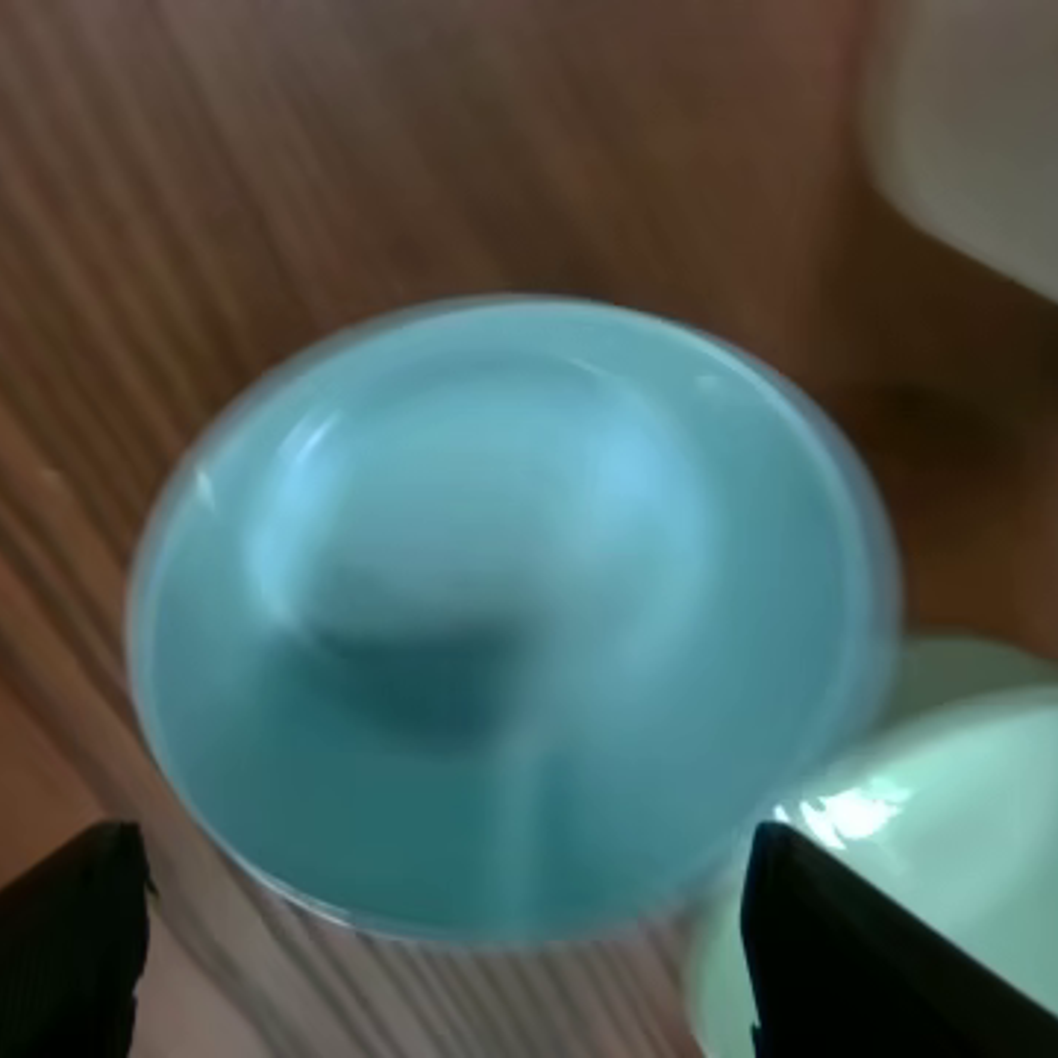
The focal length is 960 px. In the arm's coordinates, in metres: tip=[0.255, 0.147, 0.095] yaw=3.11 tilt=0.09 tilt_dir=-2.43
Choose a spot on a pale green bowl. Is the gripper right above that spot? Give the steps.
Pale green bowl: pixel (1038, 853)
Spot straight below the gripper: (414, 499)
Error right in the picture ≈ 0.154 m
Error up in the picture ≈ -0.095 m
Picture right, in the arm's axes = (cos(yaw), sin(yaw)) = (cos(3.11), sin(3.11)) = (-1.000, 0.032)
Picture up, in the arm's axes = (-sin(yaw), cos(yaw)) = (-0.032, -1.000)
Move = error right * picture right + error up * picture up = 0.154 * (-1.000, 0.032) + (-0.095) * (-0.032, -1.000) = (-0.151, 0.100) m
Target = tip + move = (0.255, 0.147) + (-0.151, 0.100) = (0.104, 0.247) m
Distance to move = sqrt((-0.151)^2 + 0.100^2) = 0.181 m
Lined up (within 0.02 m)? 0.181 >= 0.02, so no
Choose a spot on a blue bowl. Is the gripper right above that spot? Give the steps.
Blue bowl: pixel (509, 615)
Spot straight below the gripper: (414, 499)
Error right in the picture ≈ 0.020 m
Error up in the picture ≈ -0.027 m
Picture right, in the arm's axes = (cos(yaw), sin(yaw)) = (cos(3.11), sin(3.11)) = (-1.000, 0.032)
Picture up, in the arm's axes = (-sin(yaw), cos(yaw)) = (-0.032, -1.000)
Move = error right * picture right + error up * picture up = 0.020 * (-1.000, 0.032) + (-0.027) * (-0.032, -1.000) = (-0.019, 0.028) m
Target = tip + move = (0.255, 0.147) + (-0.019, 0.028) = (0.236, 0.175) m
Distance to move = sqrt((-0.019)^2 + 0.028^2) = 0.034 m
Lined up (within 0.02 m)? 0.034 >= 0.02, so no
